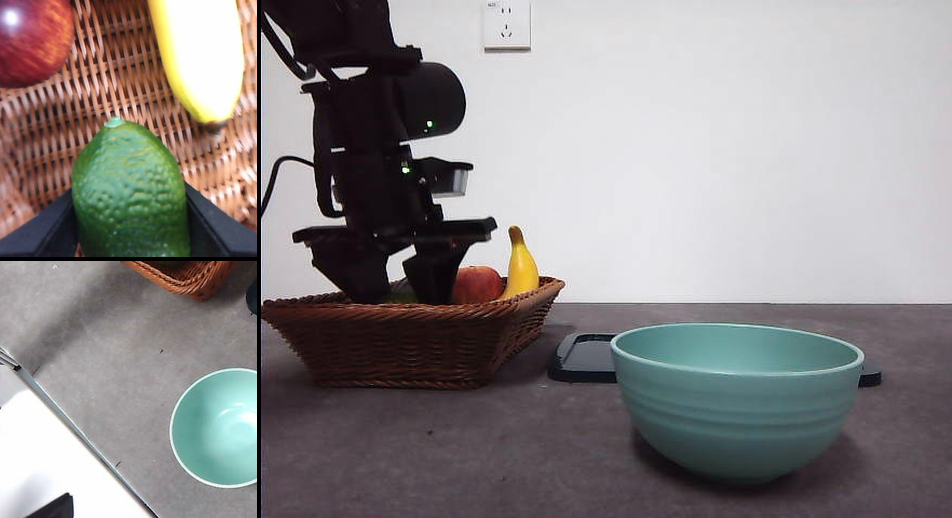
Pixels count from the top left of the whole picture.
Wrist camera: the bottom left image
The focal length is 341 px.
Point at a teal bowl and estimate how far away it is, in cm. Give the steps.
Position in the image: (233, 428)
Opposite edges: (232, 368), (232, 488)
Apparent span = 488 - 368 = 120 px
Physical span ≈ 11.9 cm
Depth = focal length · physical span / apparent span = 341 · 11.9 / 120 = 33.8 cm
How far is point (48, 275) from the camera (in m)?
0.600
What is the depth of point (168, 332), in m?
0.459
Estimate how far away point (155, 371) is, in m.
0.447
